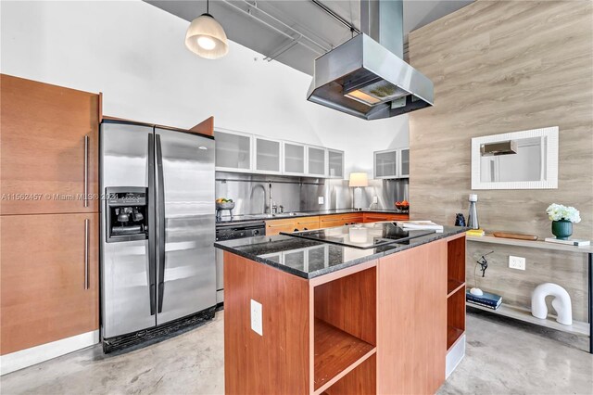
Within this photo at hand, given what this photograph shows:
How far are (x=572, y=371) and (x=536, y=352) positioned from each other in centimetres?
23

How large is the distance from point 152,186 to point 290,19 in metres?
2.58

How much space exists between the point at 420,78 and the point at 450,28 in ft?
6.76

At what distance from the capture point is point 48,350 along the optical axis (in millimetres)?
1965

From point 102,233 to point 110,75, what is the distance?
5.51 ft

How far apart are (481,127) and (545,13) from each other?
3.50 feet

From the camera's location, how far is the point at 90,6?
2523 mm

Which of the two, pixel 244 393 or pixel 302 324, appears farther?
pixel 244 393

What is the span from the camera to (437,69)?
3086 millimetres

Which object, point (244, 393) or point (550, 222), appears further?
point (550, 222)

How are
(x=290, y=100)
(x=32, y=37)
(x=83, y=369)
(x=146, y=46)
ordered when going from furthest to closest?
(x=290, y=100)
(x=146, y=46)
(x=32, y=37)
(x=83, y=369)

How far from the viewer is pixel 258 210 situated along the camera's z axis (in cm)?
388

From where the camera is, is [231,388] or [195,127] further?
[195,127]

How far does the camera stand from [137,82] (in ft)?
9.23

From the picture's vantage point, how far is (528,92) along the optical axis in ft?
8.12

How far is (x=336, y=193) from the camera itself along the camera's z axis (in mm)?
5043

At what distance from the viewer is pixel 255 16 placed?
3047 mm

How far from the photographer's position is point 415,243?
51.6 inches

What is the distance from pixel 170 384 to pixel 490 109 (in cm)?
373

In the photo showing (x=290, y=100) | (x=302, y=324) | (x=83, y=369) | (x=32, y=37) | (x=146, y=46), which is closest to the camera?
(x=302, y=324)

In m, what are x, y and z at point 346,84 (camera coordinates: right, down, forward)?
(0.30, -0.68, 1.54)

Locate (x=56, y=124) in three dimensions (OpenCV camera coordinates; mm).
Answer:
(-1858, -564, 1994)

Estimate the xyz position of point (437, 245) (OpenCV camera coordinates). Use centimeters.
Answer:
(86, 29, 156)
